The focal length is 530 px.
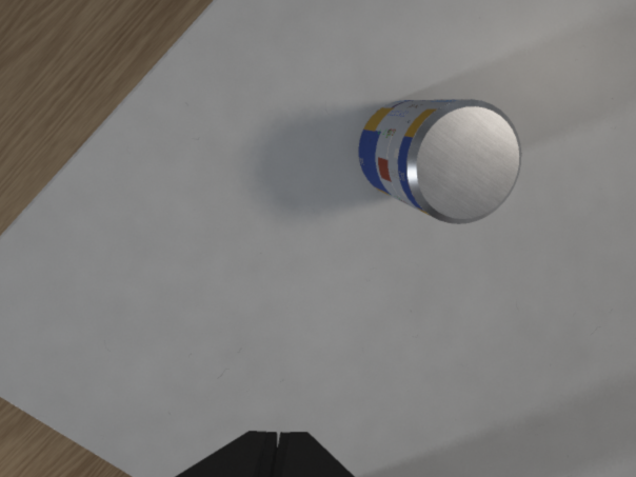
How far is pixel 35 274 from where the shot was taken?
382 millimetres

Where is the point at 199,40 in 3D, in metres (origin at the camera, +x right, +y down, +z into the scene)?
(-0.082, -0.136, 0.367)

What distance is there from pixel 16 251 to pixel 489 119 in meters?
0.329

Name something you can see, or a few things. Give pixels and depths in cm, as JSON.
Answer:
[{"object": "can", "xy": [442, 156], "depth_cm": 30.8}]

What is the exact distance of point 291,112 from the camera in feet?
1.286

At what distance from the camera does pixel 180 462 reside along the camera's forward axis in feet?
1.452

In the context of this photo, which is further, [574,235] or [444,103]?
[574,235]

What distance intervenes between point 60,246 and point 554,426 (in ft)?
1.553

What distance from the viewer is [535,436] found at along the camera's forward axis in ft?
1.693

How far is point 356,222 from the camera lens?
424 millimetres

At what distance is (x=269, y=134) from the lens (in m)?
0.393

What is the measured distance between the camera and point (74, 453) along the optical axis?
3.871ft

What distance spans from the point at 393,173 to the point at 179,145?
0.156 m

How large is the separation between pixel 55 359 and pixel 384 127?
0.973 feet

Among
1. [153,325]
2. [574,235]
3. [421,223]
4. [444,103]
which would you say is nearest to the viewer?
[444,103]

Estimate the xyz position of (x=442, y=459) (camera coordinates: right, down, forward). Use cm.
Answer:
(11.8, 20.9, 49.9)

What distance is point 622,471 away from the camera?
0.552 metres

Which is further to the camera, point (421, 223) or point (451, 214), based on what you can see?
point (421, 223)
